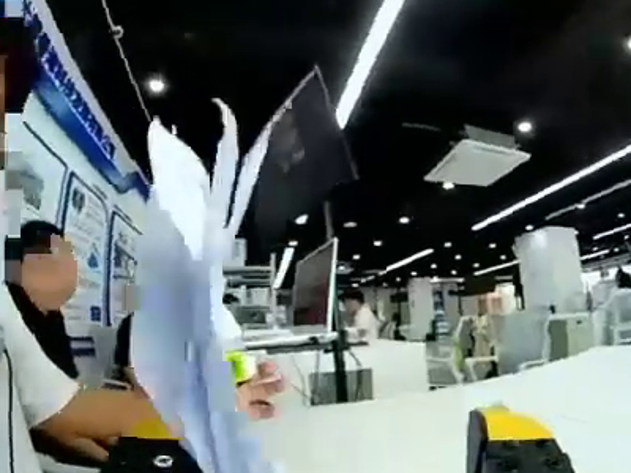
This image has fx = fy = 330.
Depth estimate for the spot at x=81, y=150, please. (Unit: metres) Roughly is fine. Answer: About 1.9 m
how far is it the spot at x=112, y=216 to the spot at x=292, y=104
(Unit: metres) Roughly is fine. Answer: About 2.3 m
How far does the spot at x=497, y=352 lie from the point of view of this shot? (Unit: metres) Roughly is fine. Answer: About 2.2 m
